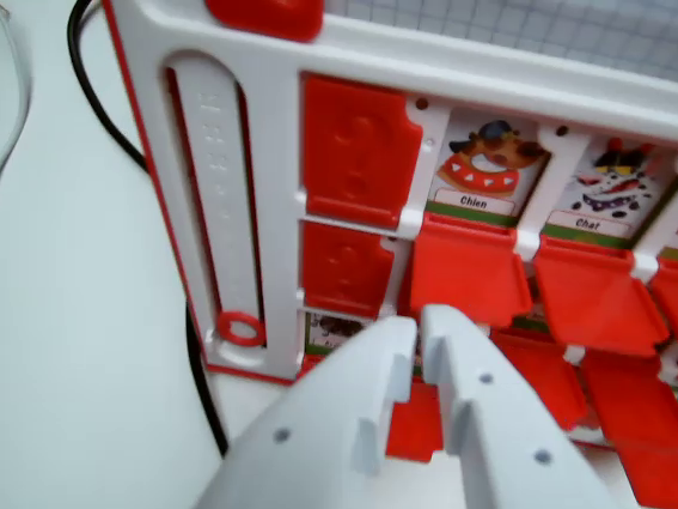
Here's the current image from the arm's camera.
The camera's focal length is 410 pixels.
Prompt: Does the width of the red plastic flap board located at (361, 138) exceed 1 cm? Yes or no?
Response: yes

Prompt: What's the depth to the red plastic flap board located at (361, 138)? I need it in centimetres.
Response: Roughly 9.5 cm from the viewpoint.

